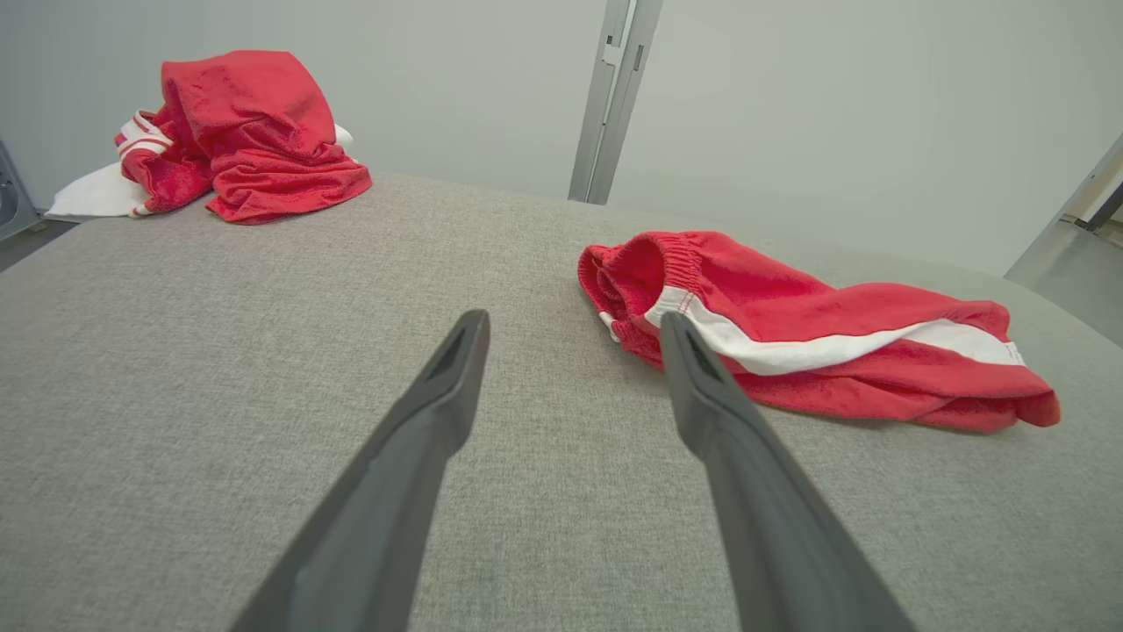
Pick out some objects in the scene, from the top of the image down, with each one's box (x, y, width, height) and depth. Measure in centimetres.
1. red and white garment: [116, 51, 255, 173], 31.0 cm
2. red and white garment: [578, 232, 482, 200], 24.1 cm

